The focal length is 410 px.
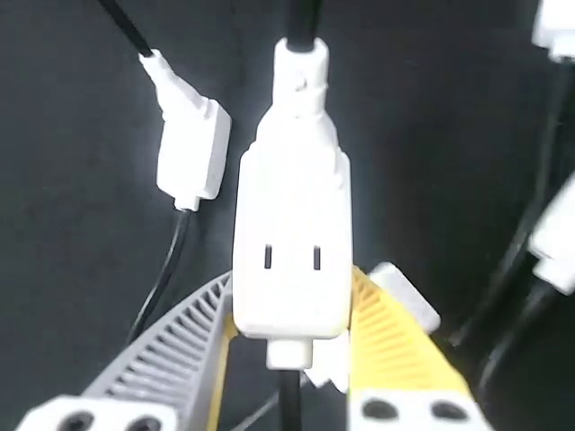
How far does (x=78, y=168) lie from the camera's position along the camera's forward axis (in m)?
0.24

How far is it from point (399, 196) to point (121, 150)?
0.511 feet

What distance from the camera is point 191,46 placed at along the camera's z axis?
0.23m

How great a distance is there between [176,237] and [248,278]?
10.3cm

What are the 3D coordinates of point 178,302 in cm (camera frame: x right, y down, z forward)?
(-5.0, 4.6, 20.7)

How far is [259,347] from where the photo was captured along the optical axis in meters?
0.19

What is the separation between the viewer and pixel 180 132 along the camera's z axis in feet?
0.67

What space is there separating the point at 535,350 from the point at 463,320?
0.03 meters

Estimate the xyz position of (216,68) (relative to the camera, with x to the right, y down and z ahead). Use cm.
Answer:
(-3.4, -7.8, 22.6)

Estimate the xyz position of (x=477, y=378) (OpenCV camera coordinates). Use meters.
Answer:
(0.078, 0.066, 0.161)

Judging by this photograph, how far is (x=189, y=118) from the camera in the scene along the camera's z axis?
7.85 inches

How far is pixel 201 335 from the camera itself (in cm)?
9.5

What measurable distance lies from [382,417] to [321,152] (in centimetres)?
6.0

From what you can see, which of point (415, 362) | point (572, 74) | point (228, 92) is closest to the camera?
point (415, 362)

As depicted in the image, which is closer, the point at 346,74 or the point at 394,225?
the point at 394,225

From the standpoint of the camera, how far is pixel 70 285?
0.23 m

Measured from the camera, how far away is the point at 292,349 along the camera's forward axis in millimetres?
104

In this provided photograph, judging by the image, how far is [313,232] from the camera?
10.3cm

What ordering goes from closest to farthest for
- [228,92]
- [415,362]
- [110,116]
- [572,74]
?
[415,362] → [572,74] → [228,92] → [110,116]

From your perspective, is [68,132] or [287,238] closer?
[287,238]

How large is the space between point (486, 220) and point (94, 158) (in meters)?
0.21

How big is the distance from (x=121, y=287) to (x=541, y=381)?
195mm

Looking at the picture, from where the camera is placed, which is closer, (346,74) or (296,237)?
(296,237)
